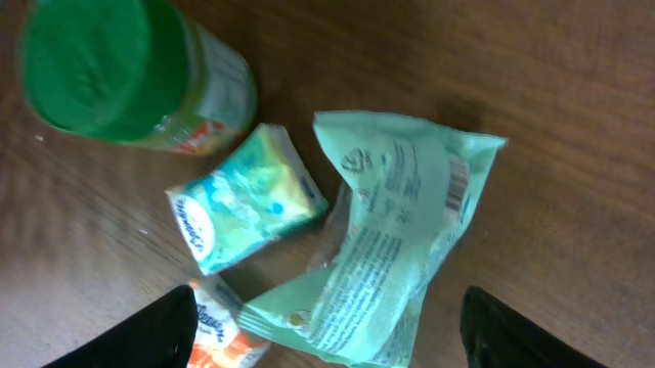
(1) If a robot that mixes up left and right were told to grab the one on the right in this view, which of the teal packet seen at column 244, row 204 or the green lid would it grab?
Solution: the green lid
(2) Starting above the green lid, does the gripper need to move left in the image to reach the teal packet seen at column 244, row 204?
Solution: no
